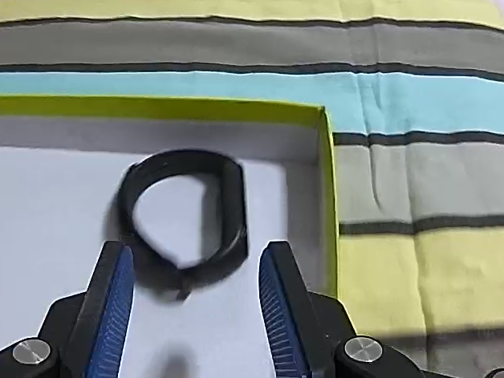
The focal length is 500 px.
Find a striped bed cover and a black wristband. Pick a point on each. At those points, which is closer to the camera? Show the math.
Striped bed cover: at (469, 248), depth ≈ 17.7 cm
Black wristband: at (184, 161), depth ≈ 21.6 cm
Compare the depths: 17.7 < 21.6
Closer: striped bed cover
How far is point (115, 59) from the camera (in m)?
0.30
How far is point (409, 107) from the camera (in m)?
0.24
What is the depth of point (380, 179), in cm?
21.2
